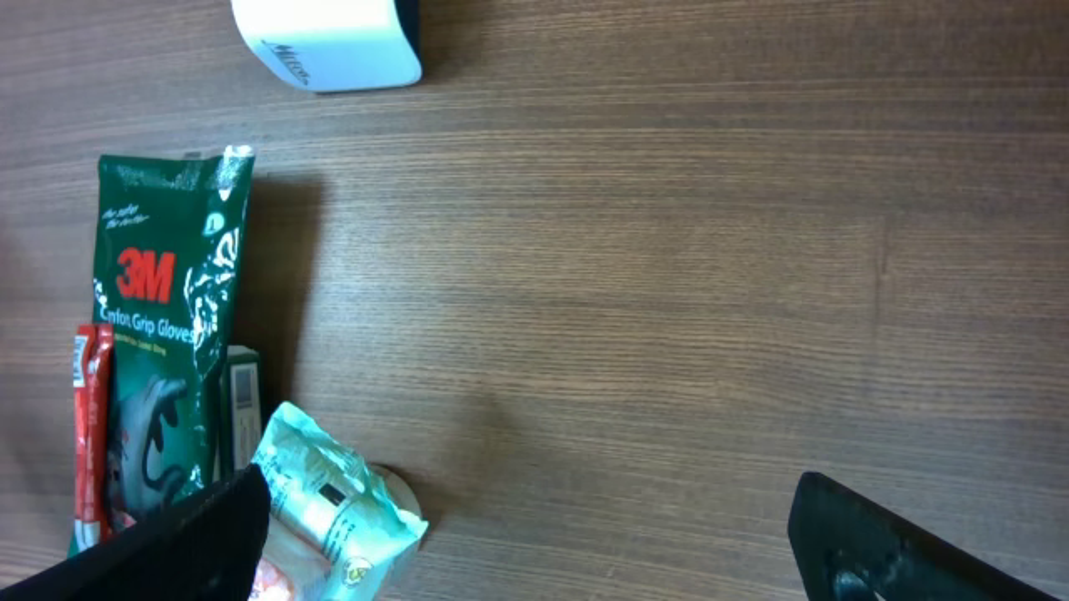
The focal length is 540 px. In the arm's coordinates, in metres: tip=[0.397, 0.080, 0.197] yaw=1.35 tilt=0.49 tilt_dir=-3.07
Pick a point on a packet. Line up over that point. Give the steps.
Packet: at (172, 201)
Spot straight below the gripper: (587, 378)
Error right in the picture ≈ -0.246 m
Error up in the picture ≈ 0.103 m
Picture right, in the arm's axes = (cos(yaw), sin(yaw)) = (cos(1.35), sin(1.35)) = (0.219, 0.976)
Picture up, in the arm's axes = (-sin(yaw), cos(yaw)) = (-0.976, 0.219)
Move = error right * picture right + error up * picture up = -0.246 * (0.219, 0.976) + 0.103 * (-0.976, 0.219) = (-0.154, -0.218) m
New position = tip + move = (0.397, 0.080) + (-0.154, -0.218) = (0.243, -0.138) m
Length of the move = sqrt((-0.154)^2 + (-0.218)^2) = 0.267 m
Lined up before the move (within 0.02 m)? 0.267 >= 0.02, so no
